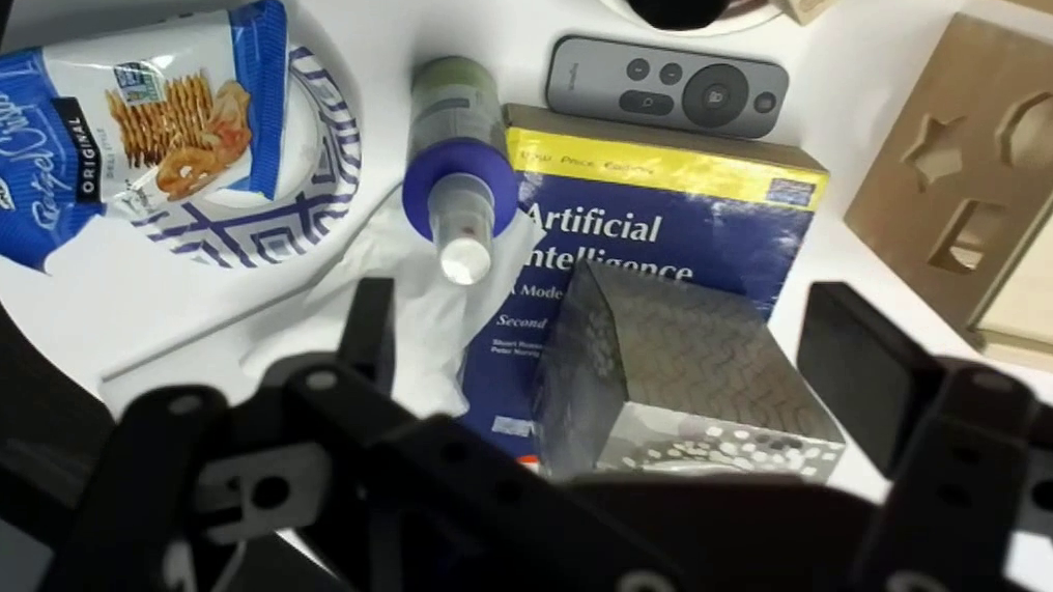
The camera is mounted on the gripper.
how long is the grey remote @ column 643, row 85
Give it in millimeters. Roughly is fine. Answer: About 137 millimeters, I think.
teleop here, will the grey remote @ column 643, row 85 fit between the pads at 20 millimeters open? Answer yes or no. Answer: no
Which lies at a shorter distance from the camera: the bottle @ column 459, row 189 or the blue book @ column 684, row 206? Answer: The bottle.
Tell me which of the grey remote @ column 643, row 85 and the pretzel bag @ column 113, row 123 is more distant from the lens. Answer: The grey remote is more distant.
